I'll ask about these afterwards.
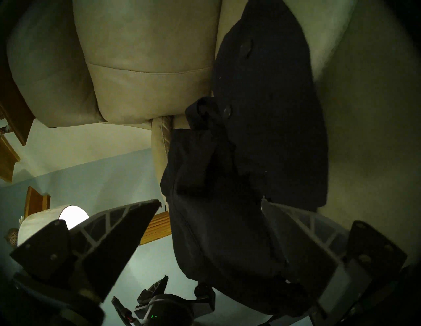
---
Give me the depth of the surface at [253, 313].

85.1 centimeters

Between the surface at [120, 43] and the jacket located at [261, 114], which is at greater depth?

the surface at [120, 43]

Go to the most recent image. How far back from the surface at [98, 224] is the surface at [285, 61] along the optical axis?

8.1 centimeters

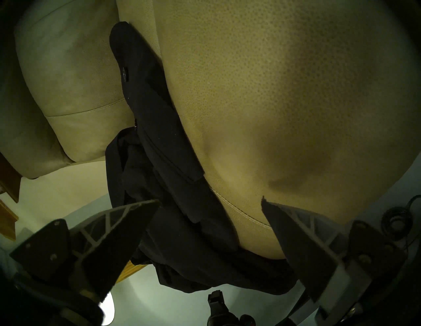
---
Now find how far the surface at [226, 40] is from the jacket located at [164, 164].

16.0 centimeters

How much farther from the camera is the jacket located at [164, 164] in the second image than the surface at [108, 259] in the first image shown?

14.4 centimeters

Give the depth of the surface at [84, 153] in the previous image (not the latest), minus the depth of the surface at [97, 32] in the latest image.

95.4 centimeters

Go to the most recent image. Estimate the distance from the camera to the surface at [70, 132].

45.9 centimeters

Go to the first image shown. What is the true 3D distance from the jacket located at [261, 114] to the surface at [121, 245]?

18.2 centimeters

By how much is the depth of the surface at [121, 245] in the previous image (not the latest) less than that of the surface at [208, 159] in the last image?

10.6 centimeters

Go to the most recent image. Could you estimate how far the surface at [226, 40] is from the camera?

8.4 centimeters

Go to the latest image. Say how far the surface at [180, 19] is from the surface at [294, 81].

9.2 centimeters

